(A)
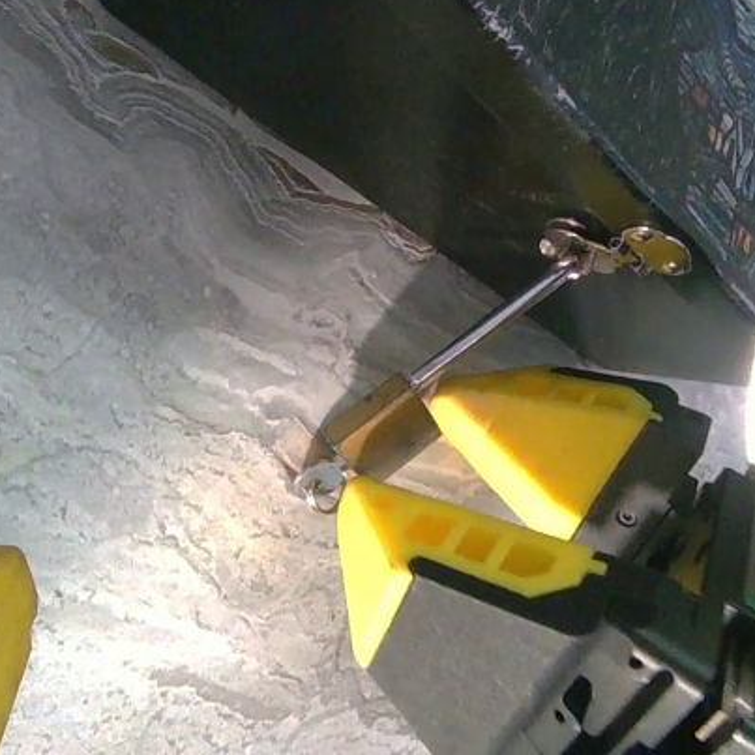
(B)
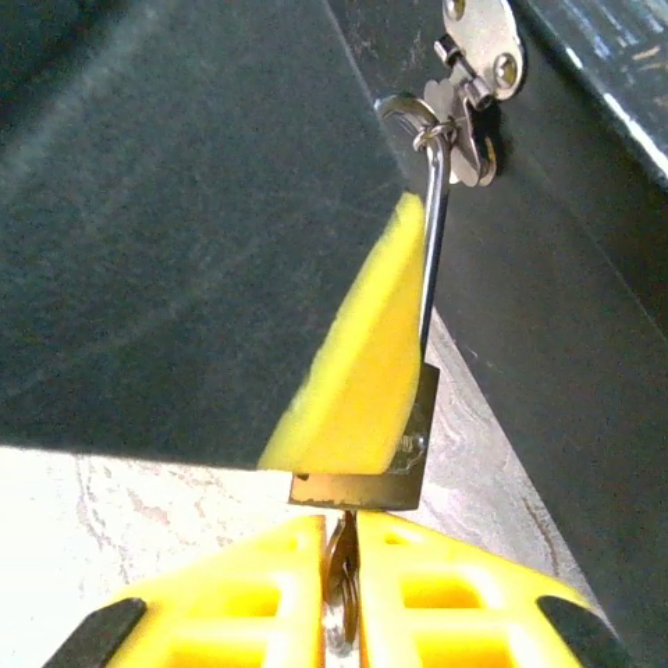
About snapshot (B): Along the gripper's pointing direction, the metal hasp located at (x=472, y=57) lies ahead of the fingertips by 4 cm.
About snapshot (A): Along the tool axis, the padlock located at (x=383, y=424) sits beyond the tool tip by 9 cm.
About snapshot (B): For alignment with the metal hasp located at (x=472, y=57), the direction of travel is right.
